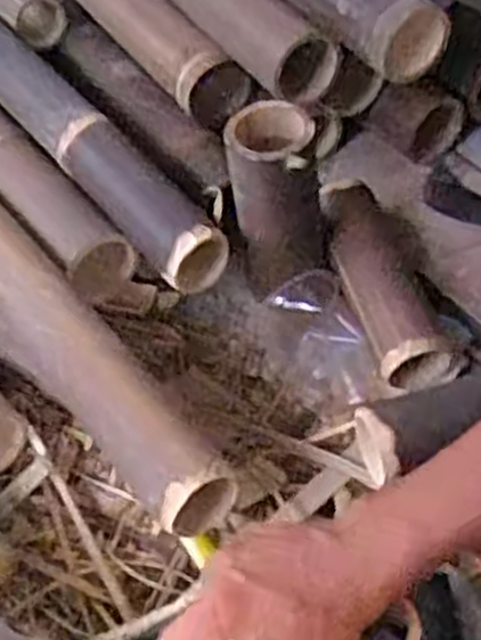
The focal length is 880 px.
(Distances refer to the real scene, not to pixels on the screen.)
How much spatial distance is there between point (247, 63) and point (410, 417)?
36.4 cm

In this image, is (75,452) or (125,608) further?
(75,452)

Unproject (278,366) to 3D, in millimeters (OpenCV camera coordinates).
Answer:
(34, 40, 778)

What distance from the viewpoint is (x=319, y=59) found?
75.7cm

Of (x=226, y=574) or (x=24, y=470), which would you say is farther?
(x=24, y=470)

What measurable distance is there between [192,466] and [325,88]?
378mm

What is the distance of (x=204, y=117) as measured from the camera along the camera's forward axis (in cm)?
83.0

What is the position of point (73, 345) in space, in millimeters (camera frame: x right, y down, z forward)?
(-126, 19, 667)

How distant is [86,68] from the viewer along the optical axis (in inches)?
37.57

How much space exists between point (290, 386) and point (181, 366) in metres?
0.10

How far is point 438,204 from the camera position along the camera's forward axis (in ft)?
2.72

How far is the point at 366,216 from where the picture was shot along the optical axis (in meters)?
0.78

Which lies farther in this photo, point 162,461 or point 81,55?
point 81,55

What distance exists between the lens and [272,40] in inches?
30.22

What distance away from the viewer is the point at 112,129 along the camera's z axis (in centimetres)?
81.4

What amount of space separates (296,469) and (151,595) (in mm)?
146

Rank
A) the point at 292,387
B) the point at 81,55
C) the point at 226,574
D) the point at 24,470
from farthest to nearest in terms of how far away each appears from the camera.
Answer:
the point at 81,55, the point at 292,387, the point at 24,470, the point at 226,574

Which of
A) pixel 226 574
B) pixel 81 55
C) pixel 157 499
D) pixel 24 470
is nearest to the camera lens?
pixel 226 574

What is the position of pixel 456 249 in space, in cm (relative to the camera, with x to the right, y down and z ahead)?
(19.3, -6.3, 78.9)

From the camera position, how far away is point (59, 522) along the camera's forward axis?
2.248ft

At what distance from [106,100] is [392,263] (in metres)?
0.38

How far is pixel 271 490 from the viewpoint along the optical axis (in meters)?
0.69

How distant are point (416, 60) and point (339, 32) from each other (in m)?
0.07
